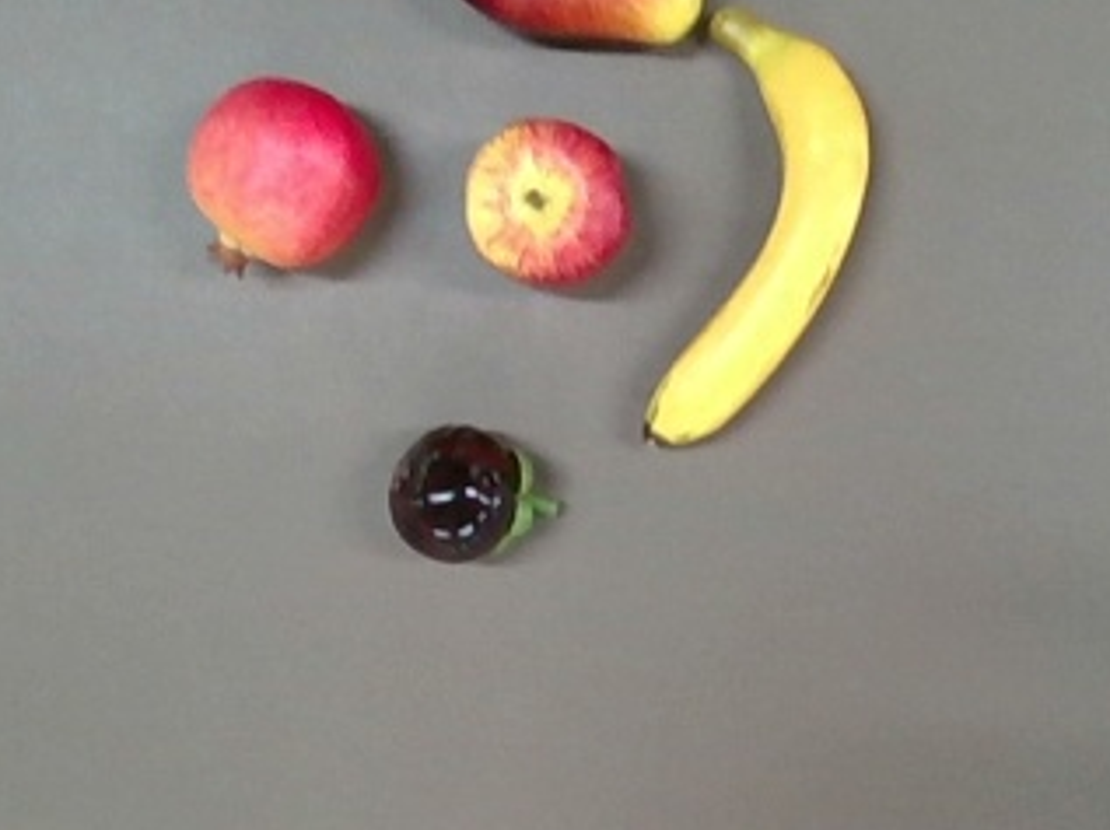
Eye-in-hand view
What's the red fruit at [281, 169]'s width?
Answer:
around 7.8 cm
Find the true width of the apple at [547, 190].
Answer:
around 6.7 cm
